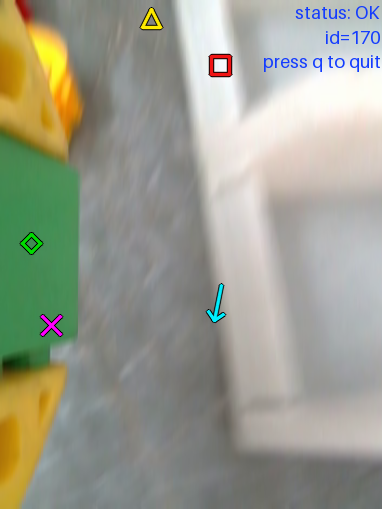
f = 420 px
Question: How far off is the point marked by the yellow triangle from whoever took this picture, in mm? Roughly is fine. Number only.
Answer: 256

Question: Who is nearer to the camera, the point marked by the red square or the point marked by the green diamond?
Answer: point marked by the green diamond

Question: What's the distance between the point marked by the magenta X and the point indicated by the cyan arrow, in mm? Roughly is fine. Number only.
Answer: 130

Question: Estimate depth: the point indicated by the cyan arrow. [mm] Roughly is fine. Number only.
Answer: 204

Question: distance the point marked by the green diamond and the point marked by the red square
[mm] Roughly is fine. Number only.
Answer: 154

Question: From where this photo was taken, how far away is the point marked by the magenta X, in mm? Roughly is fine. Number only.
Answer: 81

